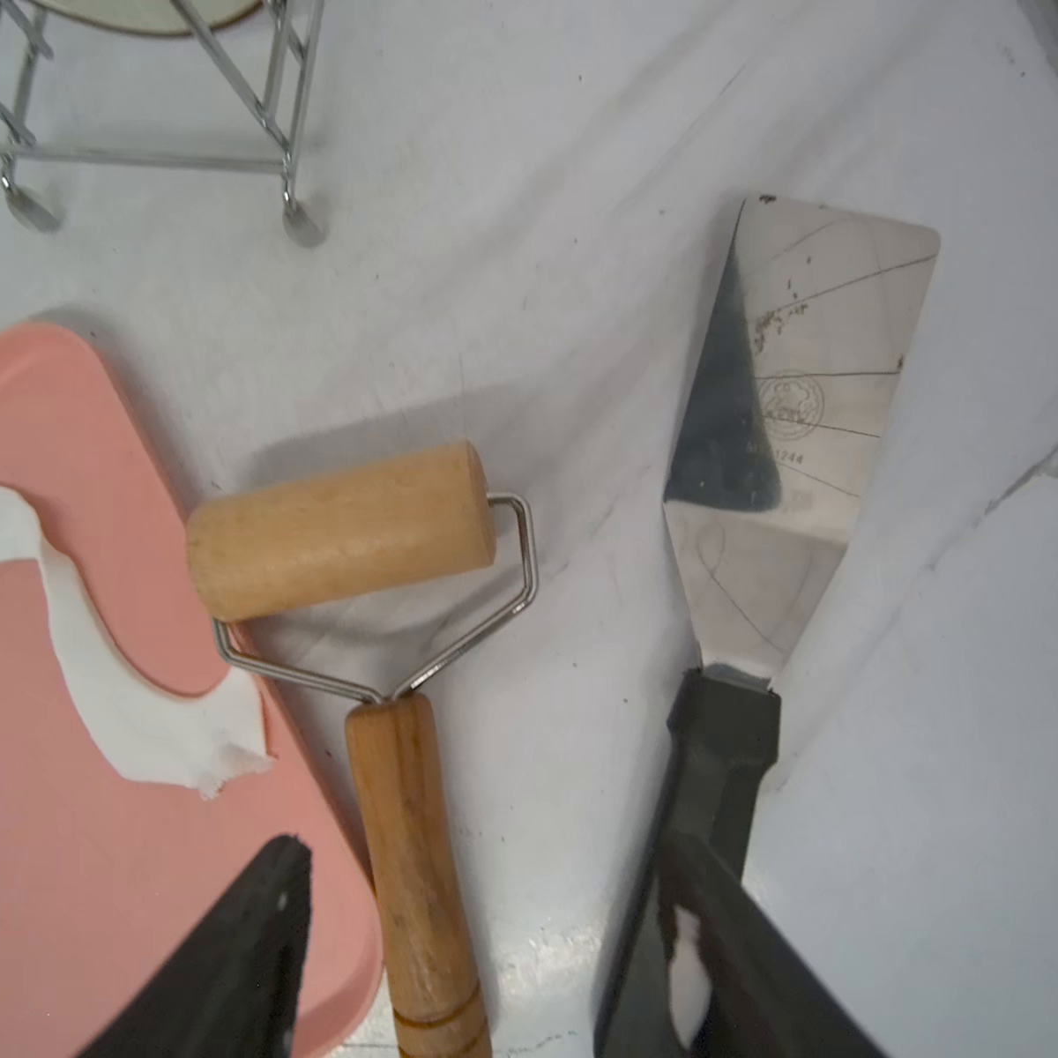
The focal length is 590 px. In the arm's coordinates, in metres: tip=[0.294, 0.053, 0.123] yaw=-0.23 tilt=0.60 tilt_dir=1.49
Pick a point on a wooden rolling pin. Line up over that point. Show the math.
Wooden rolling pin: at (339, 530)
Going straight down, the gripper lands at: (523, 732)
Gap right in the picture ~ -0.052 m
Gap up in the picture ~ 0.060 m
Picture right, in the arm's axes = (cos(yaw), sin(yaw)) = (cos(-0.23), sin(-0.23)) = (0.974, -0.228)
Picture up, in the arm's axes = (-sin(yaw), cos(yaw)) = (0.228, 0.974)
Move = gap right * picture right + gap up * picture up = -0.052 * (0.974, -0.228) + 0.060 * (0.228, 0.974) = (-0.037, 0.070) m
Target = tip + move = (0.294, 0.053) + (-0.037, 0.070) = (0.257, 0.123) m
Length of the move = sqrt((-0.037)**2 + 0.070**2) = 0.079 m
Lined up already (within 0.02 m)? 0.079 >= 0.02, so no
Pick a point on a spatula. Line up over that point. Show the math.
Spatula: at (806, 396)
Going straight down, the gripper lands at: (523, 732)
Gap right in the picture ~ 0.098 m
Gap up in the picture ~ 0.108 m
Picture right, in the arm's axes = (cos(yaw), sin(yaw)) = (cos(-0.23), sin(-0.23)) = (0.974, -0.228)
Picture up, in the arm's axes = (-sin(yaw), cos(yaw)) = (0.228, 0.974)
Move = gap right * picture right + gap up * picture up = 0.098 * (0.974, -0.228) + 0.108 * (0.228, 0.974) = (0.120, 0.083) m
Target = tip + move = (0.294, 0.053) + (0.120, 0.083) = (0.414, 0.136) m
Length of the move = sqrt(0.120**2 + 0.083**2) = 0.146 m
Lined up already (within 0.02 m)? 0.146 >= 0.02, so no
